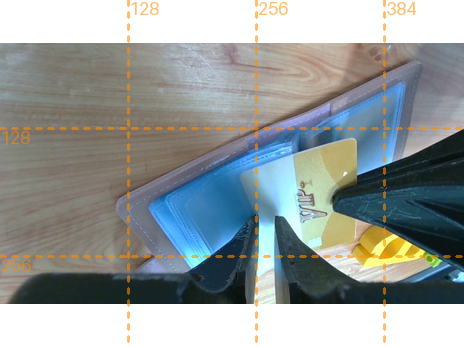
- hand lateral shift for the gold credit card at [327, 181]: right 3.1 cm
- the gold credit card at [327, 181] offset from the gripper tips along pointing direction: 1.2 cm
